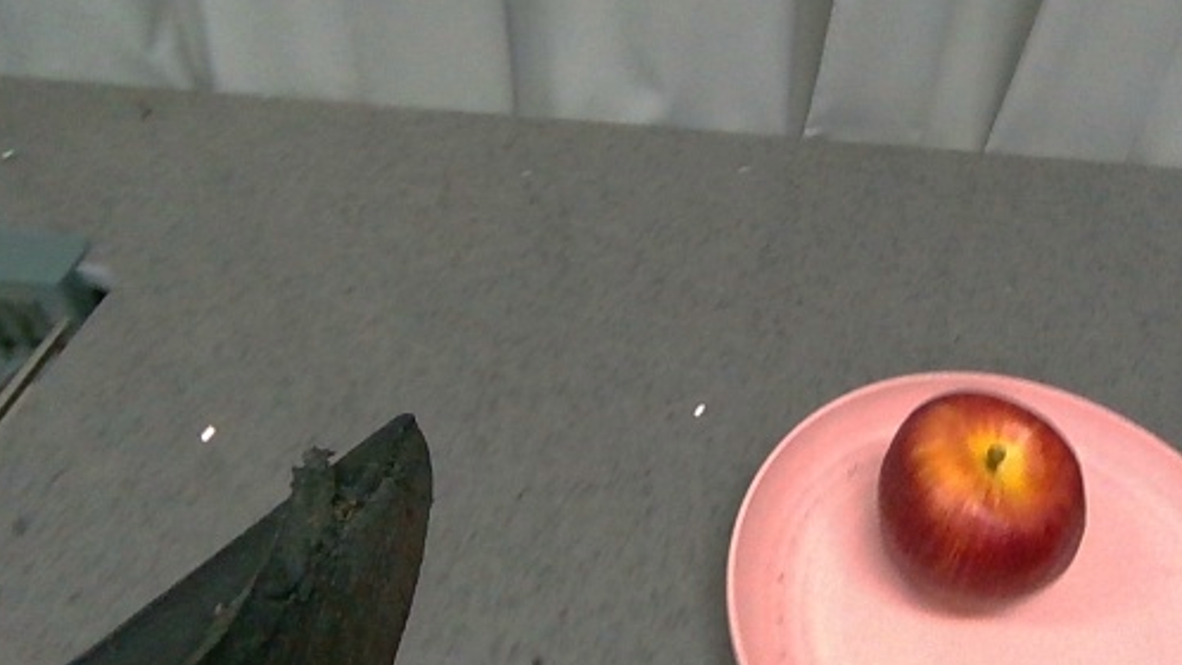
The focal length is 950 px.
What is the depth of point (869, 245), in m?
0.57
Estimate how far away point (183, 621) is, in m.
0.07
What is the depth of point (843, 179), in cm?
61.9
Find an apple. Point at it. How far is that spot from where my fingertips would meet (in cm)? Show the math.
Where the fingertips would meet: pixel (823, 447), depth ≈ 10.2 cm
Apple: pixel (979, 485), depth ≈ 34.3 cm
Ahead = object depth − fingertip depth = 34.3 − 10.2 = 24.1 cm
Right of the fingertips ≈ 8.1 cm
Down from the fingertips ≈ 5.8 cm
Straight-line distance = √(ahead² + right² + down²) = √(24.1² + 8.1² + 5.8²) = 26.1 cm
